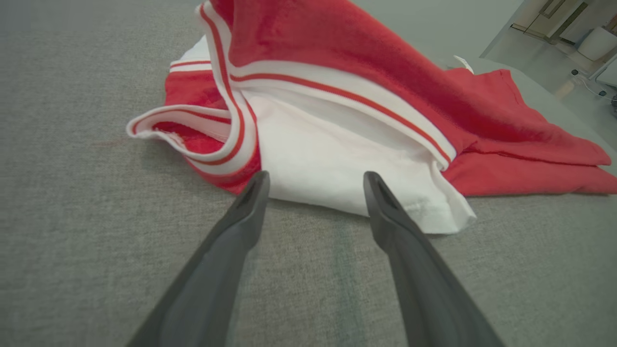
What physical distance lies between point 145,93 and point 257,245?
116 mm

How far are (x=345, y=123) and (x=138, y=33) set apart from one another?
0.595ft

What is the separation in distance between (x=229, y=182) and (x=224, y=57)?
64 mm

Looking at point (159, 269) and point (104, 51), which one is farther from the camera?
point (104, 51)

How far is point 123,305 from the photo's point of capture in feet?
0.28

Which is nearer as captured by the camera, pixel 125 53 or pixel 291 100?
pixel 291 100

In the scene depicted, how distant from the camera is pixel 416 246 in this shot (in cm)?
6.8

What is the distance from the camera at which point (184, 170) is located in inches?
4.71

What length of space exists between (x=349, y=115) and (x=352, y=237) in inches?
2.70

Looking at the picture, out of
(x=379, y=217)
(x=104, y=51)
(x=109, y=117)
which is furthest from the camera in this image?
(x=104, y=51)

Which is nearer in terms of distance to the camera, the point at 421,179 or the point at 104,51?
the point at 421,179

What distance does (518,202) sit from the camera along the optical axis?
0.18 meters

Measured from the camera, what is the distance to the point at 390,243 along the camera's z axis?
77 millimetres

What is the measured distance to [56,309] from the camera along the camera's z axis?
78 millimetres

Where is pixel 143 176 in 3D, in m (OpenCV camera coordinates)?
(-0.080, 0.005, 0.112)

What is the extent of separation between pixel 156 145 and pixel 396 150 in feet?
0.45

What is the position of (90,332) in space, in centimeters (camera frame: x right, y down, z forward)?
(-7.8, 6.0, 7.8)

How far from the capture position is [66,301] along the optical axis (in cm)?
8.0

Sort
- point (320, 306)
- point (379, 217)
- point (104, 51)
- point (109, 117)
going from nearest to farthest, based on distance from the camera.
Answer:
point (379, 217)
point (320, 306)
point (109, 117)
point (104, 51)

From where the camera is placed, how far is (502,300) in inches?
5.18

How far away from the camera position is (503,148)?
19.1 centimetres

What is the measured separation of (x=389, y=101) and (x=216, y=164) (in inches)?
3.92

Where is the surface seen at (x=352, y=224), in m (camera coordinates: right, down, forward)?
(0.024, 0.033, 0.129)
